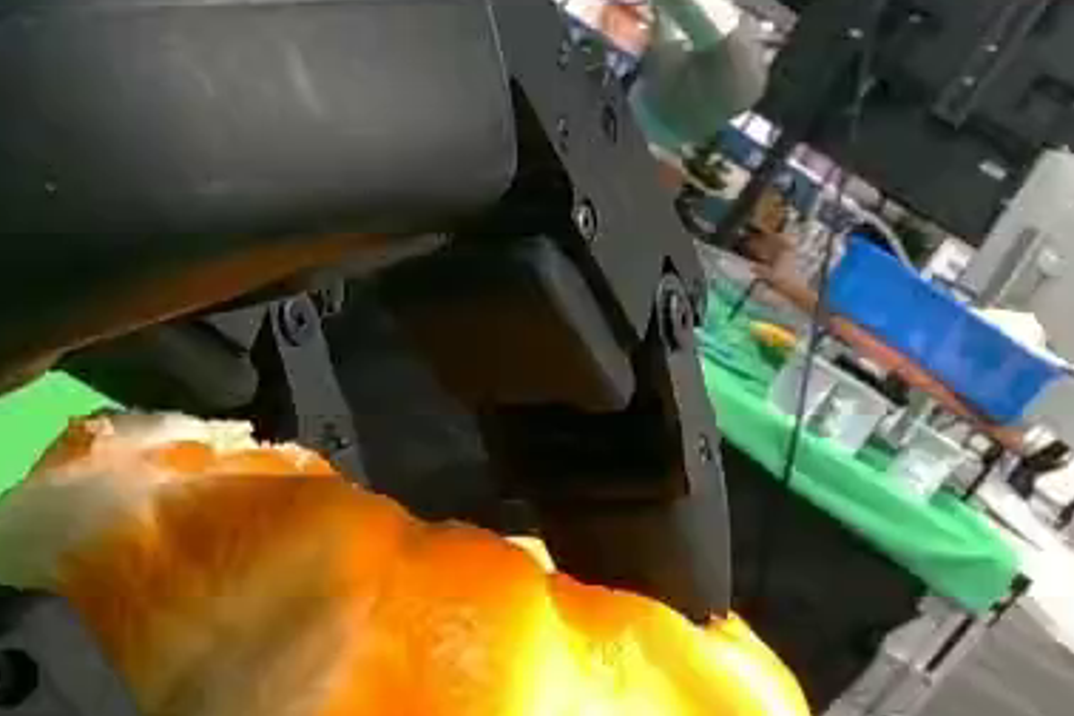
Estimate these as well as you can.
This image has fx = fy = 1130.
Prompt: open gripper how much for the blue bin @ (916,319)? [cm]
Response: Somewhere near 6.8 cm.

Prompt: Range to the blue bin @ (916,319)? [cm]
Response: The blue bin @ (916,319) sits about 107.2 cm away.

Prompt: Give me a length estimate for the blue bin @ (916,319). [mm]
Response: I'd put the blue bin @ (916,319) at 227 mm.

